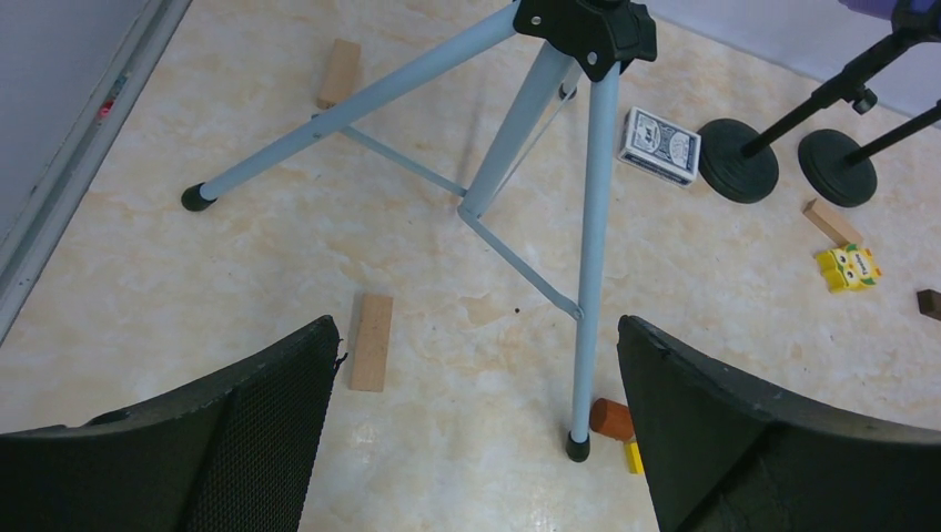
<question>If this photo were rotated 180 degrees, which would then sit nearer the bottom edge, the orange cylinder seen at (613, 423) or the grey-blue pole seen at (603, 111)?</question>
<answer>The grey-blue pole.</answer>
<question>If a function returns true when its first argument is farther from the camera, does `check(the orange cylinder seen at (613, 423), the grey-blue pole seen at (603, 111))` return true?</question>
<answer>Yes.</answer>
<question>Scanning the photo bottom row first and moving up, which gets encountered earlier, the grey-blue pole seen at (603, 111) or the orange cylinder seen at (613, 423)?</question>
<answer>The orange cylinder.</answer>
<question>If the only one of the grey-blue pole seen at (603, 111) and the orange cylinder seen at (613, 423) left unmoved is the one nearest the lens, is the orange cylinder seen at (613, 423) left unmoved?</question>
<answer>No.</answer>
